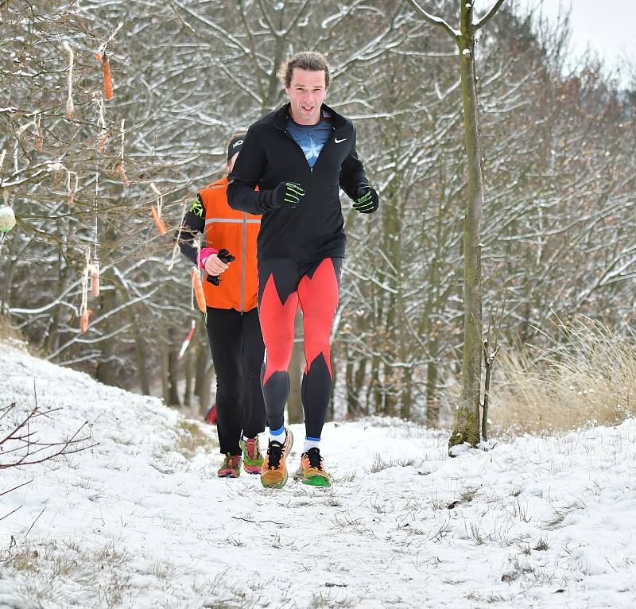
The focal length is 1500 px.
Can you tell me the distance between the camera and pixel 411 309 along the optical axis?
34750 mm

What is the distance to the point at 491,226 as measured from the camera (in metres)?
31.5

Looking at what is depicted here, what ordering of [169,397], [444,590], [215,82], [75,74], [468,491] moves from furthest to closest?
[169,397] > [215,82] > [75,74] > [468,491] > [444,590]

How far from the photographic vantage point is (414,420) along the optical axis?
112 ft

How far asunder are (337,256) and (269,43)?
25146 mm

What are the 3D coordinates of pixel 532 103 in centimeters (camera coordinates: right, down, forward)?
(504, -472, 3531)

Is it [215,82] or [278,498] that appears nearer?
[278,498]

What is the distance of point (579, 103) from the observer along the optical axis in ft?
127

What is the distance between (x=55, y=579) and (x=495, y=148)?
28.5 meters

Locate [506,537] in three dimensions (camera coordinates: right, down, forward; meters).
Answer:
(0.78, 0.97, 6.23)

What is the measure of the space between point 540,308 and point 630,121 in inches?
384

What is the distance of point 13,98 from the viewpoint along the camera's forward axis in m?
12.3

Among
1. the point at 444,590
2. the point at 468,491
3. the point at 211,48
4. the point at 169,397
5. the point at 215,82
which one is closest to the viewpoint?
the point at 444,590

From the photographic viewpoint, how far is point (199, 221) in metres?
10.5

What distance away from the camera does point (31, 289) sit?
42875 mm

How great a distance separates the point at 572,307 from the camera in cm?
3309

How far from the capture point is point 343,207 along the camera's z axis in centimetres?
2987

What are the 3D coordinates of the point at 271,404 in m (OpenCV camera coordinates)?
(-0.28, 0.61, 9.15)

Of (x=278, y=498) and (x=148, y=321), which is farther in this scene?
(x=148, y=321)

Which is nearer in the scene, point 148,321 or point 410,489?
point 410,489

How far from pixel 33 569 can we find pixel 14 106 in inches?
267

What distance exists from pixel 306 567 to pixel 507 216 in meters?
26.6

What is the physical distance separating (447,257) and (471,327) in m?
24.1
